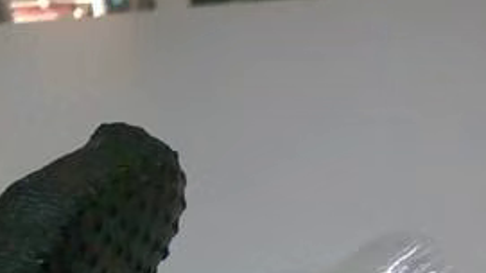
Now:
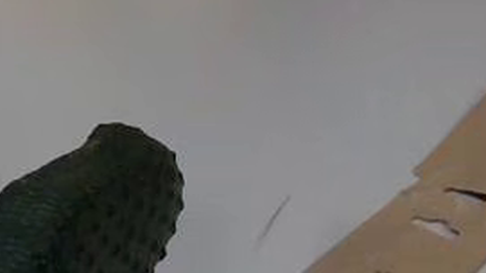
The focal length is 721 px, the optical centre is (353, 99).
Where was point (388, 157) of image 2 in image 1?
out of view
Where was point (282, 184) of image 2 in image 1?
out of view
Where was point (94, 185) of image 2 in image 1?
on the gripper
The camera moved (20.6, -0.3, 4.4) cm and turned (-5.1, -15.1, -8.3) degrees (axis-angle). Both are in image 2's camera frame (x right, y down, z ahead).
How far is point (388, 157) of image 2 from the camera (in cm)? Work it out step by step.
In image 1: out of view, so can't triangulate
Depth: about 33.5 cm
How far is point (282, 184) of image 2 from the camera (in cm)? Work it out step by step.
In image 1: out of view, so can't triangulate
Depth: about 32.3 cm
